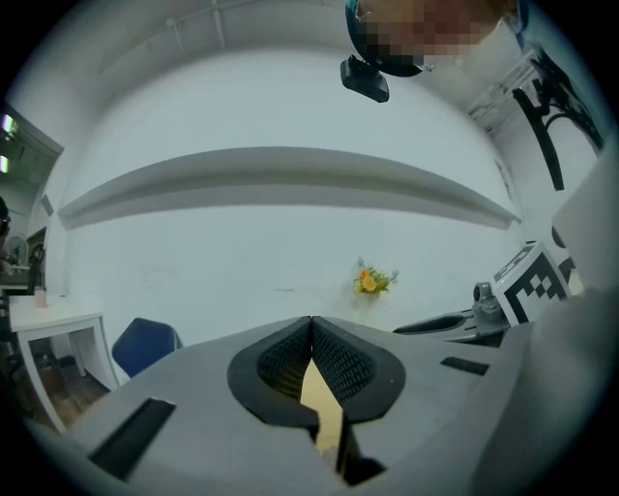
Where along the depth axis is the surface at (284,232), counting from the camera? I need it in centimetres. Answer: 61.0 cm.
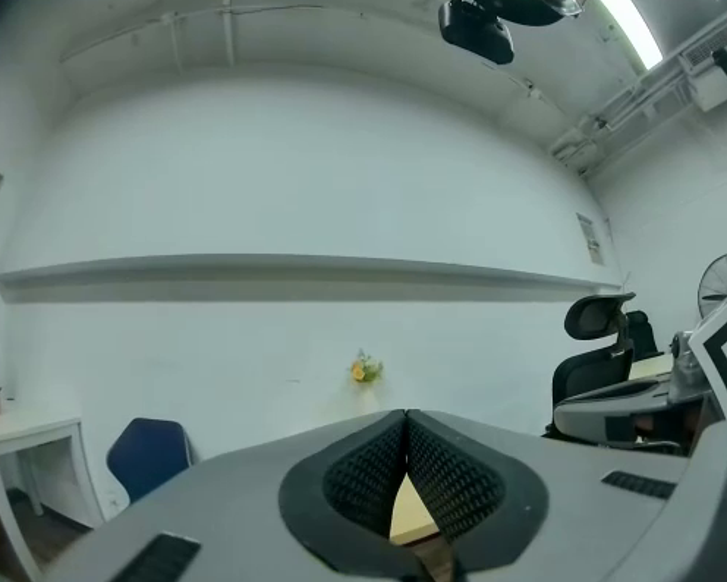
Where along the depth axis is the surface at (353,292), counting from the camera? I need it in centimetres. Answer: 111.4 cm.
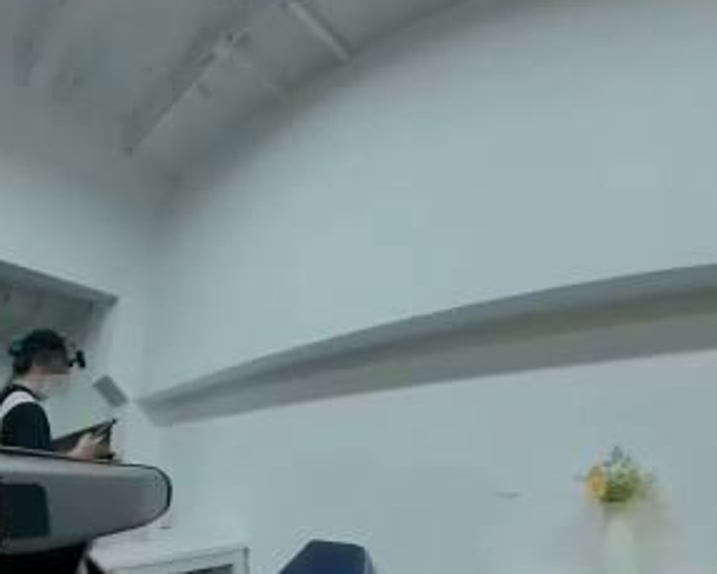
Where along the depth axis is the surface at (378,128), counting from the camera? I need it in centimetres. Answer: 168.7 cm.
